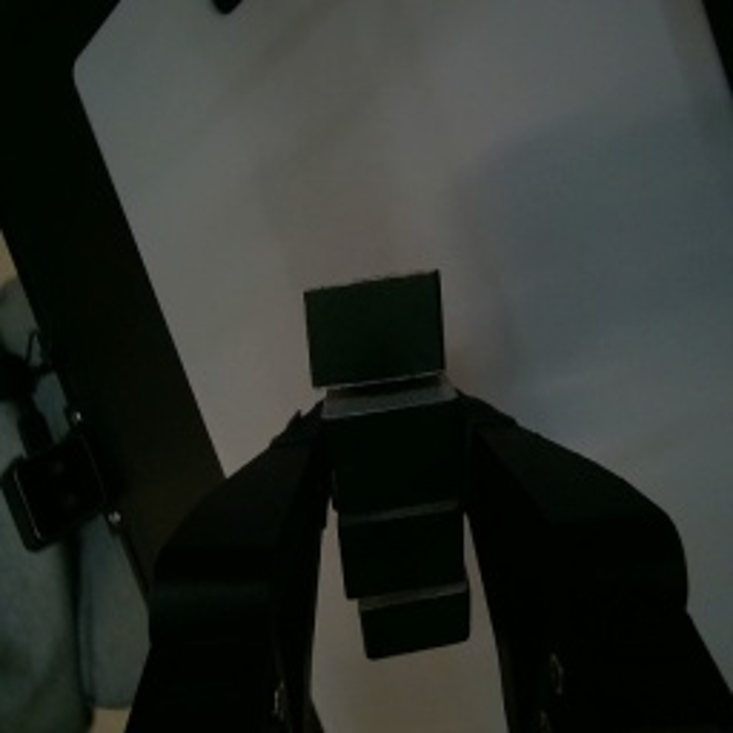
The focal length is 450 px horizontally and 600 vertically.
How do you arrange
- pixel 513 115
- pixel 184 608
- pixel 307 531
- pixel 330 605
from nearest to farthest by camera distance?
pixel 184 608 → pixel 307 531 → pixel 513 115 → pixel 330 605

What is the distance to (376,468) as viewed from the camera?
0.116 meters

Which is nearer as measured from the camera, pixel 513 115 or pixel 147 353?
pixel 513 115

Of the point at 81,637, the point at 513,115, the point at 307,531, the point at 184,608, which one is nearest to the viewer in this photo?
the point at 184,608

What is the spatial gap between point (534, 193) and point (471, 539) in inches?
5.13

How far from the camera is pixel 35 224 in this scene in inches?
12.26

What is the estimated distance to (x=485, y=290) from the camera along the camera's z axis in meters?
0.207

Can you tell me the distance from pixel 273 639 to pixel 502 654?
0.196ft

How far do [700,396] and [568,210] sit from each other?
0.079m

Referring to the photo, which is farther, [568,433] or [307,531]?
[568,433]

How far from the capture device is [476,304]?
0.686ft

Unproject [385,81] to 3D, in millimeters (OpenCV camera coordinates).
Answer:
(7, -100, 208)

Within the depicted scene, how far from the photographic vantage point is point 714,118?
16.9 cm

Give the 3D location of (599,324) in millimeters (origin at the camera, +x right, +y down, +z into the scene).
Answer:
(99, -14, 192)

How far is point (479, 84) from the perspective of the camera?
194mm

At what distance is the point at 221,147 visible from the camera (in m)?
0.247

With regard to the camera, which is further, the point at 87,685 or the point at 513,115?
the point at 87,685

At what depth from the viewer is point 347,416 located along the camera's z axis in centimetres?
11.3

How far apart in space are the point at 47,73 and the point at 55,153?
0.037 m

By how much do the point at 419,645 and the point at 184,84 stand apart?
246mm

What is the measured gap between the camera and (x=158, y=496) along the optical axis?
12.05 inches

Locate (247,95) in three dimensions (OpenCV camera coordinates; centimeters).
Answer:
(-6.5, -10.8, 23.7)

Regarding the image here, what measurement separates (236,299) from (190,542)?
0.641 feet
